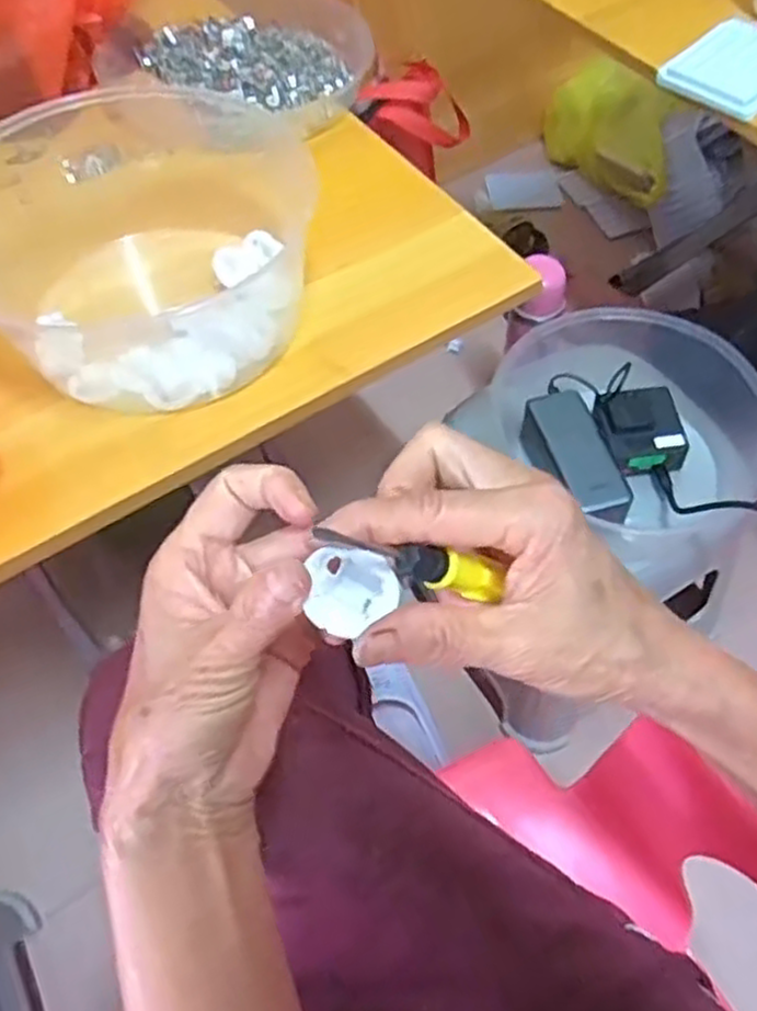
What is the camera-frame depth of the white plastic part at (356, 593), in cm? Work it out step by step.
Edges: (307, 596), (409, 596)
True size parallel to the image plane ≈ 3.4 cm
Size in the image = 409 − 307 = 102 px
Focal length ≈ 790 px
Depth = focal length × true size ÷ size in the image = 790 × 3.4 ÷ 102 = 26.3 cm
